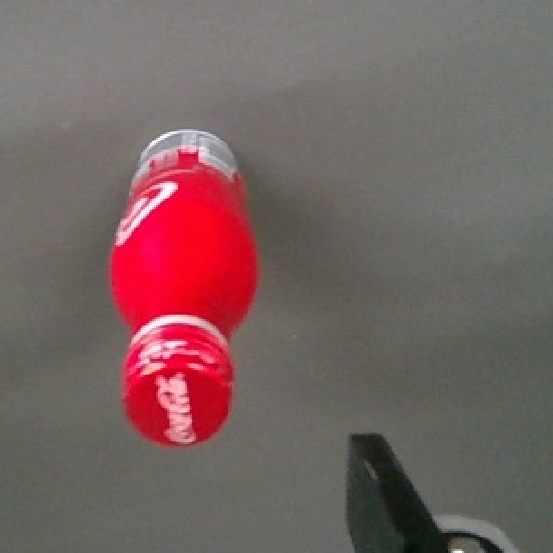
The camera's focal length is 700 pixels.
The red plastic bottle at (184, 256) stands 18.8 cm high.
